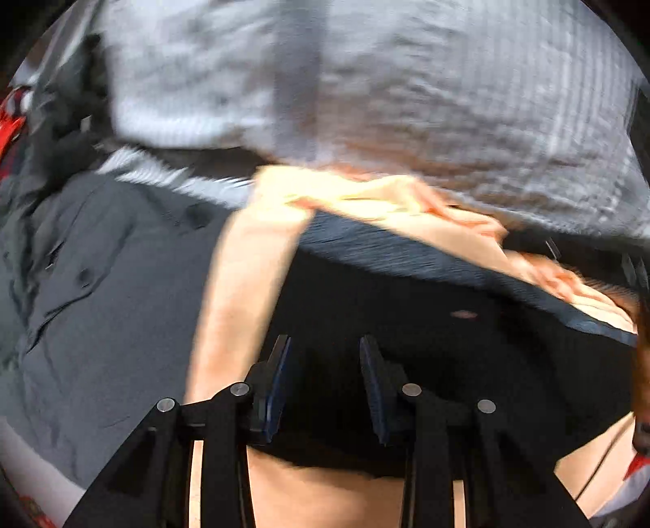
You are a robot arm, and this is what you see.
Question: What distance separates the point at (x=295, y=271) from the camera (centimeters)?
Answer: The depth is 17.4cm.

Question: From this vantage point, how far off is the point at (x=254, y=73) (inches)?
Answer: I'd say 5.6in.

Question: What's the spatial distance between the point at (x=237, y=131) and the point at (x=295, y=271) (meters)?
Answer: Somewhere around 0.141m.

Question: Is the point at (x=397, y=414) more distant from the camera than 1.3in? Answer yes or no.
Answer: yes

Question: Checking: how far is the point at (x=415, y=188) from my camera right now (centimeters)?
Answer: Looks like 20.5cm.

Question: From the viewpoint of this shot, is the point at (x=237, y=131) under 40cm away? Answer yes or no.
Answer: yes

